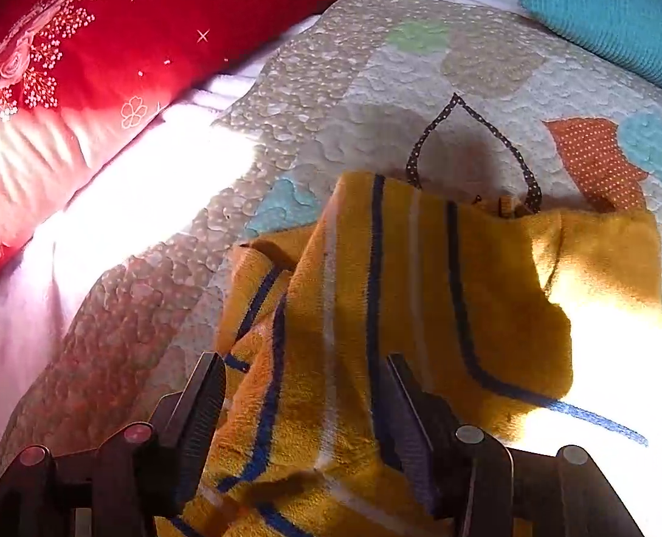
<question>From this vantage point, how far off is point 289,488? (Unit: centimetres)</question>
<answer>12.9 cm</answer>
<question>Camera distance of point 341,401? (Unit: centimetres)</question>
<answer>13.9 cm</answer>
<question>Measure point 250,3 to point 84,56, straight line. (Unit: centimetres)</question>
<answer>17.4 cm</answer>
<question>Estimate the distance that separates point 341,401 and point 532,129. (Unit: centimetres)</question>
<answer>26.2 cm</answer>
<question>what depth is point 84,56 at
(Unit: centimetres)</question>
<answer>22.9 cm</answer>
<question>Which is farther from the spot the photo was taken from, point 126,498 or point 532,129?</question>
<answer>Point 532,129</answer>
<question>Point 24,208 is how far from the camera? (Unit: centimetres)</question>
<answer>24.8 cm</answer>
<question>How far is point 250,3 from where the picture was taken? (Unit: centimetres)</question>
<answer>30.3 cm</answer>
